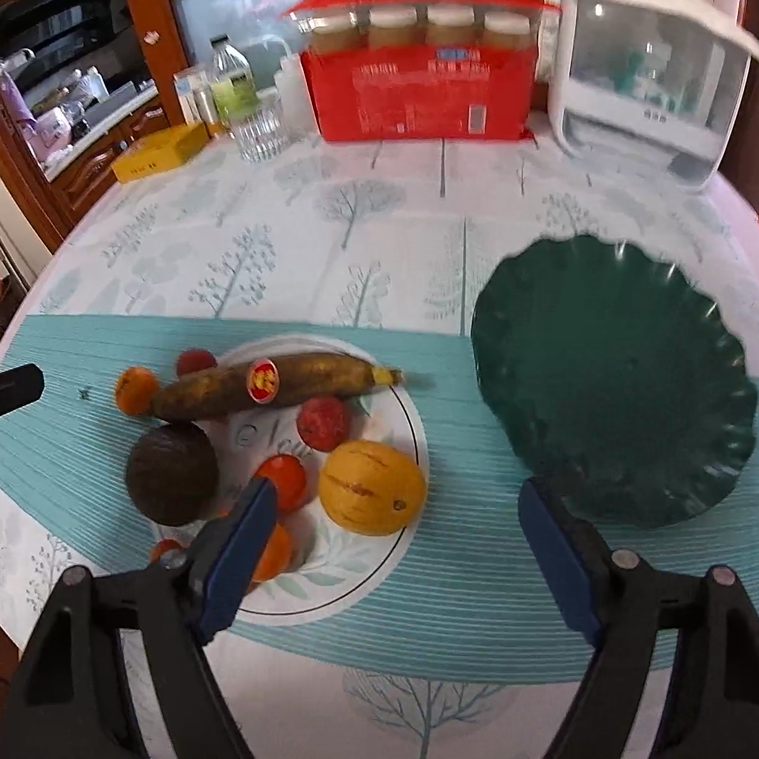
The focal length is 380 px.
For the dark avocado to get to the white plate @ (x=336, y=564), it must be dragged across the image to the right.
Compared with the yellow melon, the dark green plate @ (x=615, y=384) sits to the right in the photo.
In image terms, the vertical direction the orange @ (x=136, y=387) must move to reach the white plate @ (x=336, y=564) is down.
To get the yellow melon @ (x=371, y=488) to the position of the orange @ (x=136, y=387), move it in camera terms 7.2 inches to the left, 1.8 inches up and 2.4 inches forward.
